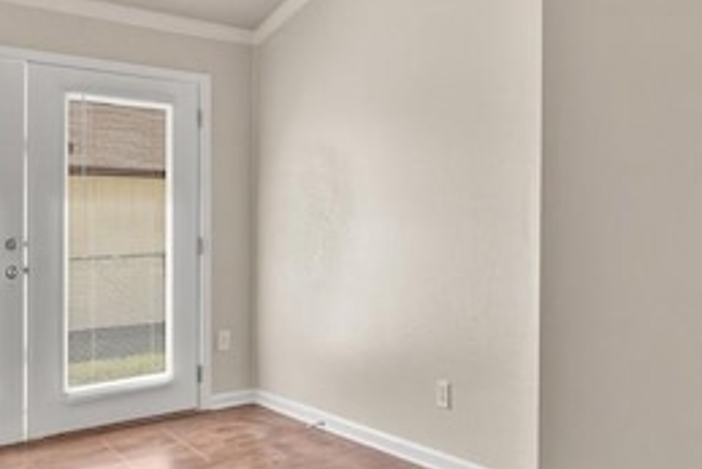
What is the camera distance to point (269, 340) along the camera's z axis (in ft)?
17.1

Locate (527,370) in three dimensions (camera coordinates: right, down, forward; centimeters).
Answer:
(79, 60, 323)

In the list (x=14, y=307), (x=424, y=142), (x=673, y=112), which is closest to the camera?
(x=673, y=112)

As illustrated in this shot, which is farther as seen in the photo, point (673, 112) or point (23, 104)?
point (23, 104)

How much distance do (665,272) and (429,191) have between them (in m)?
1.26

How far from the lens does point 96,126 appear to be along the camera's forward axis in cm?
478

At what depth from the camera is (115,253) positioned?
4.84 metres

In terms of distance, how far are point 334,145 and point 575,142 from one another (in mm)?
1748

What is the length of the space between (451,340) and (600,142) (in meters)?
1.23

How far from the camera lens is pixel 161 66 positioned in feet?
16.4

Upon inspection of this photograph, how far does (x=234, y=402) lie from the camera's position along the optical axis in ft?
17.3

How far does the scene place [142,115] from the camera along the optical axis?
494 cm

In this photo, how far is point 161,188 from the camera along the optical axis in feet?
16.4

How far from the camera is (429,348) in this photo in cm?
382

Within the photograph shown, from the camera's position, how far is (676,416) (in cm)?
303

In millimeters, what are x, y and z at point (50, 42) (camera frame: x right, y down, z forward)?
(-1625, -1086, 4636)

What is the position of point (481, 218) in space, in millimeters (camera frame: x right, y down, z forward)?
(625, -77, 3472)

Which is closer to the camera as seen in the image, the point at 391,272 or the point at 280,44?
the point at 391,272

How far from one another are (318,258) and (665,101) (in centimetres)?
237

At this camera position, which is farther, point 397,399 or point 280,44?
point 280,44

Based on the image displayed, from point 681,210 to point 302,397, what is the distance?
9.00ft

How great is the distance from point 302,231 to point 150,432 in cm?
145

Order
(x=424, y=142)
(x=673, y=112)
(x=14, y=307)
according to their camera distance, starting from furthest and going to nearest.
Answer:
(x=14, y=307) > (x=424, y=142) > (x=673, y=112)
